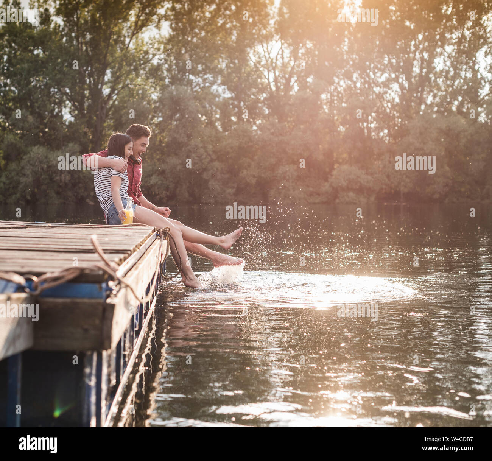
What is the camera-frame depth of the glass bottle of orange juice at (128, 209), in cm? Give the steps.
Opposite edges: (129, 197), (125, 224)
Real size across the view ≈ 30.4 cm
Apparent size = √((129 - 125)² + (224 - 197)²) = 27 px
Focal length ≈ 630 px
Depth = focal length × real size / apparent size = 630 × 30.4 / 27 = 709.3 cm
